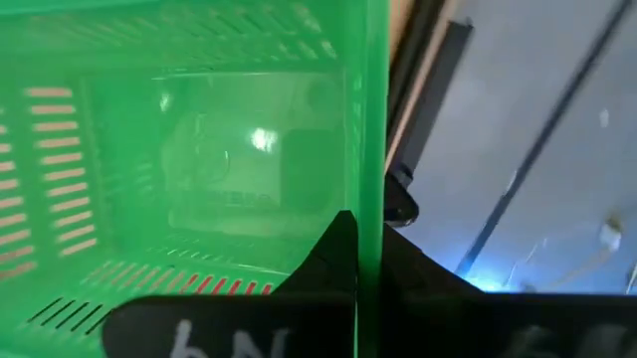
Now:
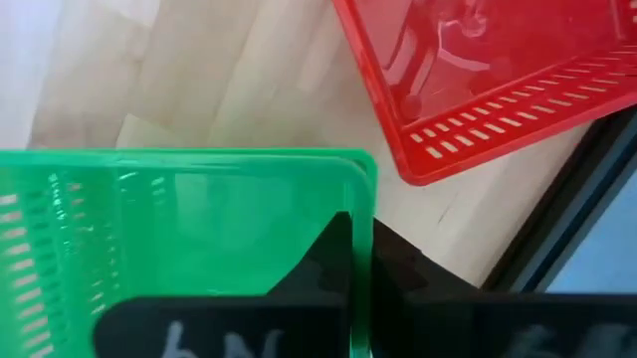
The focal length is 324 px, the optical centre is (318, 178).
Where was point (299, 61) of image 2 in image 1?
out of view
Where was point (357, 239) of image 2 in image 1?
on the gripper
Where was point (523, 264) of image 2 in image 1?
[417, 22]
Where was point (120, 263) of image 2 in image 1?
[108, 83]
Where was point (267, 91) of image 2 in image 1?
out of view
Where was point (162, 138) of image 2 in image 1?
out of view
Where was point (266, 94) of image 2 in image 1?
out of view
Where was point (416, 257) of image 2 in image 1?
on the gripper
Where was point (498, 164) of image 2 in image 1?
out of view
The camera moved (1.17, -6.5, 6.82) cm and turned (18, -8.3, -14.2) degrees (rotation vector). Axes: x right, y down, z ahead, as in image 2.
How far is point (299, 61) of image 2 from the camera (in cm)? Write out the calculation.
Same point in image 1: out of view, so can't triangulate
Depth ≈ 17.5 cm
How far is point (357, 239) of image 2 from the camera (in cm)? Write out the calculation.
Same point in image 1: it moves with the camera, so can't triangulate
Depth ≈ 7.9 cm
